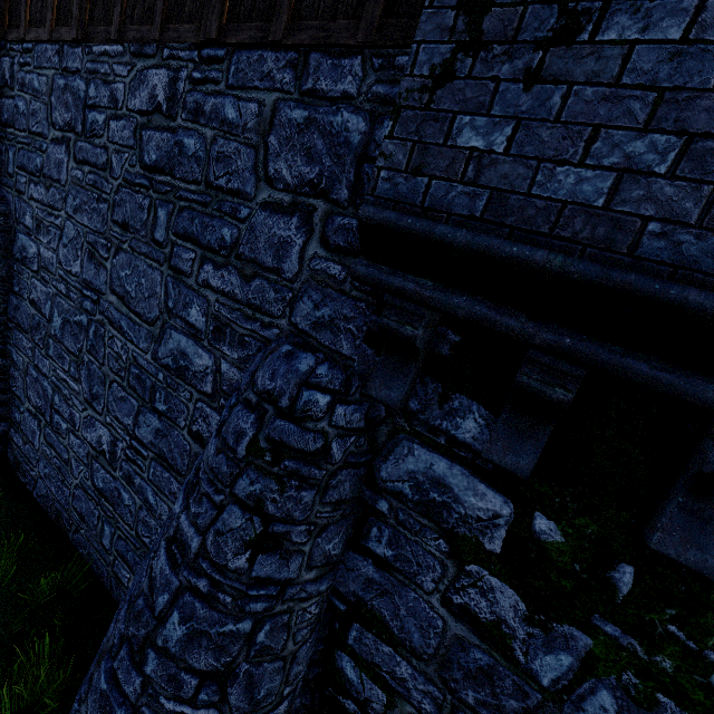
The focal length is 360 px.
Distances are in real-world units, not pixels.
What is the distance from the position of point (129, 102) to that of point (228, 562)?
566 cm

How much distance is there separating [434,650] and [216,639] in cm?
178

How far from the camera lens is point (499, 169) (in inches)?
81.6

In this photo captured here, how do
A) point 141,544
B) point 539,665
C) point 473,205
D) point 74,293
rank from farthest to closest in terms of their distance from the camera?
1. point 74,293
2. point 141,544
3. point 539,665
4. point 473,205

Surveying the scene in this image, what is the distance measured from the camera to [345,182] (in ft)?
10.3

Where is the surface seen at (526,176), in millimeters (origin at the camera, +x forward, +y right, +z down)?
(2004, 949, -1011)

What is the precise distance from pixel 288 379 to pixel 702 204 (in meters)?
2.71

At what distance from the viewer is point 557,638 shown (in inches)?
99.0

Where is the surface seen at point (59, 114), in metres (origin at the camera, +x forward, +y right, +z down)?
(5.65, -4.71, -3.84)

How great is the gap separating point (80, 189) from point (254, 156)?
3709 millimetres

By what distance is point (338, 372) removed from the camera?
10.5 feet

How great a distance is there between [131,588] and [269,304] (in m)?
3.15

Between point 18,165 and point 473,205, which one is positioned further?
point 18,165

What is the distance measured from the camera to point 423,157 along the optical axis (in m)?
2.30

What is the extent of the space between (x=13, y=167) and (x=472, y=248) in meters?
8.91

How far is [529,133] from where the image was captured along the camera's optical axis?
1.98 metres

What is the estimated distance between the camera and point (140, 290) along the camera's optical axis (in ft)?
15.9

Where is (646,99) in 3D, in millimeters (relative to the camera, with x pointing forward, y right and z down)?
(1723, 1397, -1241)

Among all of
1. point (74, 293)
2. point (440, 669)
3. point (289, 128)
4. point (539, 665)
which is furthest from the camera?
point (74, 293)

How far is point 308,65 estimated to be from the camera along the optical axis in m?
3.26

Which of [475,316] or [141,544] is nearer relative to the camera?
[475,316]

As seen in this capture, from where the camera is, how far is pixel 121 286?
508 centimetres
